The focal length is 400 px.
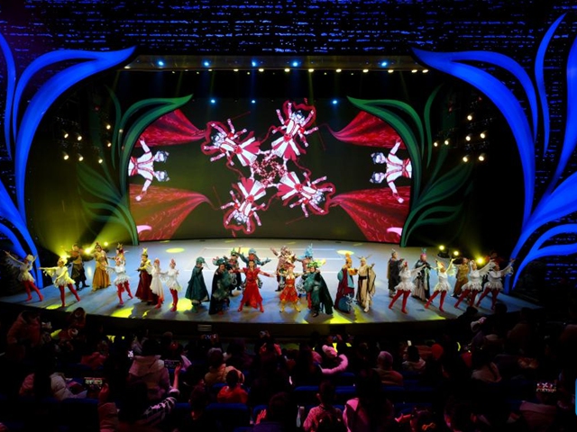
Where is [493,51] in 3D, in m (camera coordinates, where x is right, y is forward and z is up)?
(3.79, 7.54, 3.05)

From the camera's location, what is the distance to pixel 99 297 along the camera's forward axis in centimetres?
837

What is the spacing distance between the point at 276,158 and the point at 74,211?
21.7ft

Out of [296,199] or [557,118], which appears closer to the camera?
[557,118]

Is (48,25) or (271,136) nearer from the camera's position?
(48,25)

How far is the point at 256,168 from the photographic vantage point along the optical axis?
13917mm

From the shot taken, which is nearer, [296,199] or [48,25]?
[48,25]

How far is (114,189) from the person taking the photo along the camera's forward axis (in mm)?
13133

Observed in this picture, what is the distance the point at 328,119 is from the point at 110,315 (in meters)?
9.43

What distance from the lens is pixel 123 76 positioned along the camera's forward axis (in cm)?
1220

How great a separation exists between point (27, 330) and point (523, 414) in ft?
18.5

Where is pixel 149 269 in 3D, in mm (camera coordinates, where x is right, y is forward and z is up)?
(-2769, 7793, -1066)

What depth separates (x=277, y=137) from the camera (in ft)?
44.8

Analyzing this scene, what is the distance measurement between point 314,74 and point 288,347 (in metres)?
8.43

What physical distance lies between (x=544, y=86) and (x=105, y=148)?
1191 cm

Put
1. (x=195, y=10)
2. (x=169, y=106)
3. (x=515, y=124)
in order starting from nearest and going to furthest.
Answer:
(x=195, y=10) → (x=515, y=124) → (x=169, y=106)

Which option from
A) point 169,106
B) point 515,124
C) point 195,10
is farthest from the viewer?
point 169,106

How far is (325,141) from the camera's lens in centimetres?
1383

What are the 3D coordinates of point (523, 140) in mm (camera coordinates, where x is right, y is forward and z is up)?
(4679, 8153, 1502)

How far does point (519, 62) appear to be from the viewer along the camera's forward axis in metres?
7.66

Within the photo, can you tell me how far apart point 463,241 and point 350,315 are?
251 inches

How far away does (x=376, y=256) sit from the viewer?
12.6 m

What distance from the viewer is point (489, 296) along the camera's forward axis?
29.1 ft
